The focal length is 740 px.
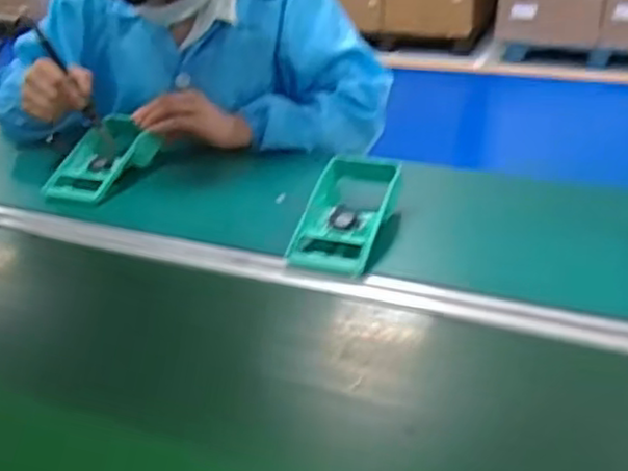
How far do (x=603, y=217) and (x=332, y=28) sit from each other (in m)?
0.455

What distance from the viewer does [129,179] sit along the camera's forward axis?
3.047 feet

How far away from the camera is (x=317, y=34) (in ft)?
3.500

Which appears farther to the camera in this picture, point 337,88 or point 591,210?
point 337,88

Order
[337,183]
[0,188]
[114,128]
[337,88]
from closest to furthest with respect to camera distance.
[337,183], [114,128], [337,88], [0,188]

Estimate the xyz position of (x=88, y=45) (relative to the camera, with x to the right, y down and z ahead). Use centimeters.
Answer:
(-33.8, -28.3, 108.9)

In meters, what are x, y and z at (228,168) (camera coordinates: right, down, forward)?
(-0.116, -0.087, 0.971)

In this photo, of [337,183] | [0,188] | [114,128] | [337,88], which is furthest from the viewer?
[0,188]

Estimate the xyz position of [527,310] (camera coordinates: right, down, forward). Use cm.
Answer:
(19.6, 7.0, 69.7)

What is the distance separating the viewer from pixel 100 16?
3.494ft

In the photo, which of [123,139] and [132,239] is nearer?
[132,239]

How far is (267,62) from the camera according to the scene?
1.048 metres

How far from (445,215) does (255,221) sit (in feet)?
0.961

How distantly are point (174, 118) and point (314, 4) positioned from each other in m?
0.272

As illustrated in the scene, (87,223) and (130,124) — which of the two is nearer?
(87,223)

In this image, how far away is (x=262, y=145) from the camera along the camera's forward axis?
0.987 metres

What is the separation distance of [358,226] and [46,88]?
44.1 centimetres

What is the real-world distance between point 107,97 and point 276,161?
309 mm

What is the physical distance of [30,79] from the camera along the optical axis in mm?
915

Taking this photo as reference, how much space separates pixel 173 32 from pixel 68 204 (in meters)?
0.327

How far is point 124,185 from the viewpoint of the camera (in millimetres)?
912

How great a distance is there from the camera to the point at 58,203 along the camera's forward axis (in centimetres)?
89.1

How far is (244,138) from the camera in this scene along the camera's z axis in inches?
39.94
